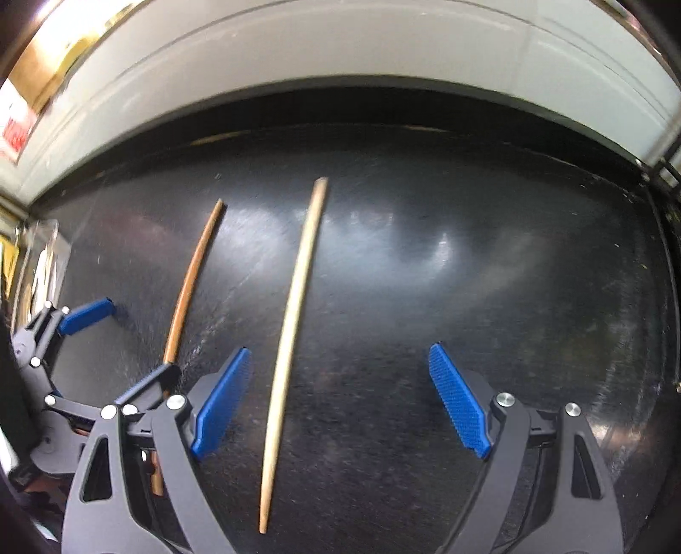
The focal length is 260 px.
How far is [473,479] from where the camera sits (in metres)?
0.101

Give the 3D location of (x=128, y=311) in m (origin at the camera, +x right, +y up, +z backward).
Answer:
(-0.173, -0.026, -0.158)

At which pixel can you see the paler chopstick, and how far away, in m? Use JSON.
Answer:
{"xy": [293, 328], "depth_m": 0.137}

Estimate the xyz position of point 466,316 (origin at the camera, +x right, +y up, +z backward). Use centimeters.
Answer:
(6.8, -2.0, -13.1)

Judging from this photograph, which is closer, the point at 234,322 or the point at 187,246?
the point at 234,322

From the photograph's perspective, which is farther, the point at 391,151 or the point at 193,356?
the point at 391,151

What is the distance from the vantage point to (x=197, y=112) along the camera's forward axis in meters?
0.173

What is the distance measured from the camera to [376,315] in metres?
0.137

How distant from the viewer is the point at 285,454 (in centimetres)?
11.9

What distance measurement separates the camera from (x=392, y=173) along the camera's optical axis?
0.538ft

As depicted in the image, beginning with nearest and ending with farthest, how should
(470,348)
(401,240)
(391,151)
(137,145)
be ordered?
(470,348), (401,240), (391,151), (137,145)

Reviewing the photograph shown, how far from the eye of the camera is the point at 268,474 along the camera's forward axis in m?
0.112

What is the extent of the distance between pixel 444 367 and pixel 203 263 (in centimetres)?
15.8

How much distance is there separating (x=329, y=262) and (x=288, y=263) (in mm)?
24

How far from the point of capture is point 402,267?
0.144 metres

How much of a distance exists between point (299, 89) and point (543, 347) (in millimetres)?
240

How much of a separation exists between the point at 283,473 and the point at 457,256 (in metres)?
0.160

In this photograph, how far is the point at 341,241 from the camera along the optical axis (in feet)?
0.501
